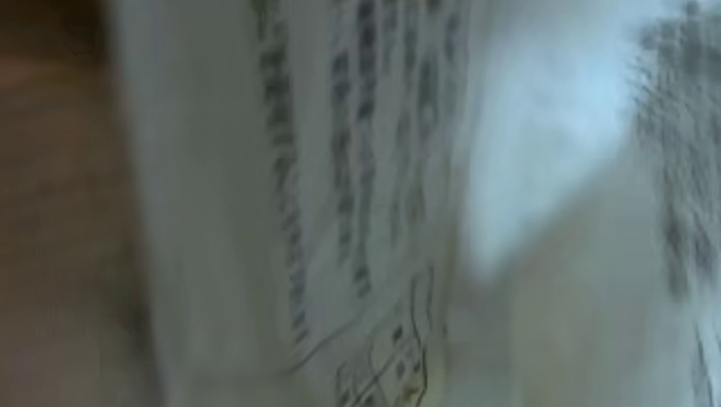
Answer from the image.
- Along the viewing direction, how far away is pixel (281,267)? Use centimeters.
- ~13.2 cm
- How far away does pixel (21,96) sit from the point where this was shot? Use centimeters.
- ~11.9 cm
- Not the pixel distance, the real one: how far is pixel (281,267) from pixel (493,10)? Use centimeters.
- ~5.7 cm
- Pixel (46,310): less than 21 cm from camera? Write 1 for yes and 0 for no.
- 1
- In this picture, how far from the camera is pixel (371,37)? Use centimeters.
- ~12.3 cm
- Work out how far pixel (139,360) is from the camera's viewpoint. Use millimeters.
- ~136 mm
